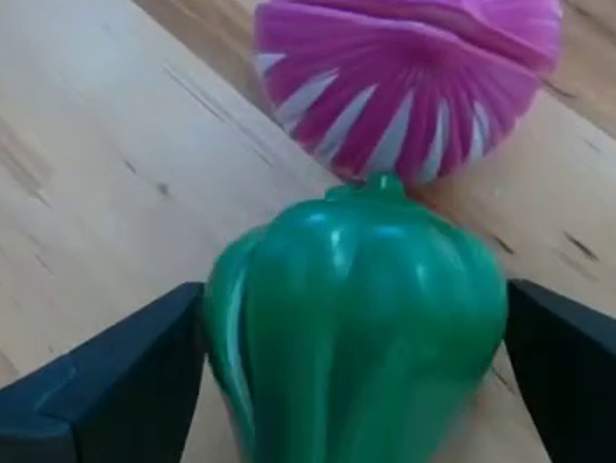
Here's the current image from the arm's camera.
At what distance from the camera does the green pepper at column 353, row 350 appear? (Unit: mm) Use a full sentence.
The distance from the camera to the green pepper at column 353, row 350 is 81 mm.
Distance from camera to pixel column 552, row 414: does it exceed 60 mm?
Yes
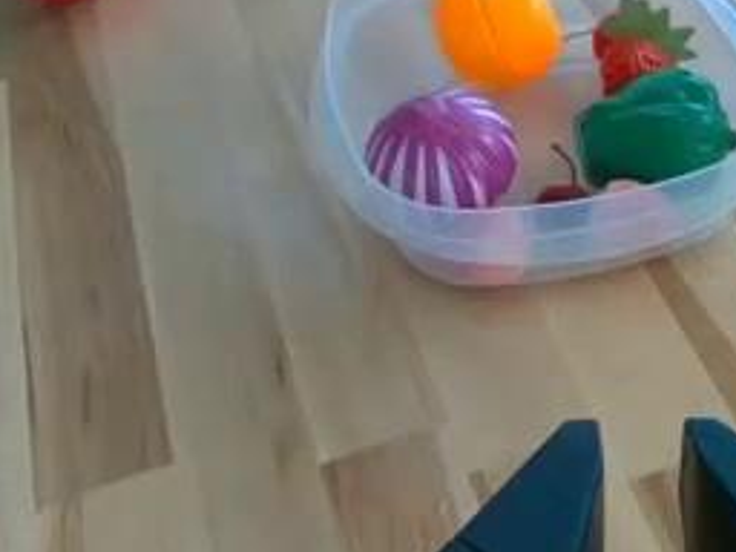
At what distance from the camera does pixel column 260, row 67 appear? (Unit: mm) Use a full sentence.
The distance from the camera to pixel column 260, row 67 is 452 mm.
Distance from camera to pixel column 527, row 116: does it exceed 200 mm?
Yes
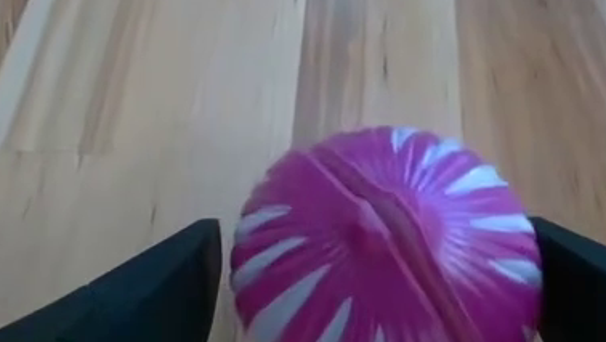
At what distance from the camera does pixel column 23, row 285 appear? (Unit: mm) Use a full sentence.
The distance from the camera to pixel column 23, row 285 is 126 mm.
Distance from camera to the magenta striped produce at column 383, row 276: does it exceed 30 mm?
Yes
